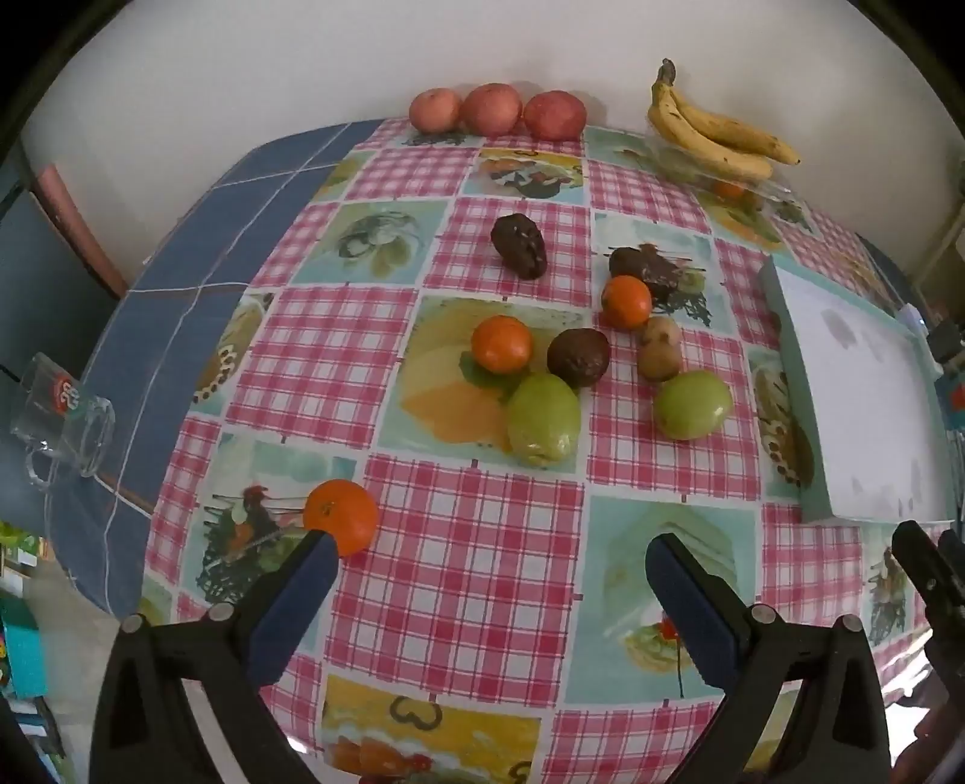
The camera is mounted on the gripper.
Operator: Determine the physical width of the dark brown oblong fruit at (578, 355). Measure in cm. A rough figure will do. Reply in plain English.
Robot: Something like 4 centimeters.
Operator: Is the orange at (500, 341)'s width bigger than 8.1 centimeters? Write 1 for yes and 0 for no.
Robot: 0
Operator: For this image, determine the depth of the orange at (500, 341). Measure in cm. A rough figure will do. Reply in plain English.
Robot: About 20 centimeters from the camera.
Operator: What would you say the width of the green fruit at (544, 406) is (cm)? A rough figure will do. Reply in plain English.
Robot: It's about 4 centimeters across.
Operator: How far is the green fruit at (544, 406) from me, looking through this camera (cm)? A rough figure will do. Reply in plain English.
Robot: I'd estimate 18 centimeters.
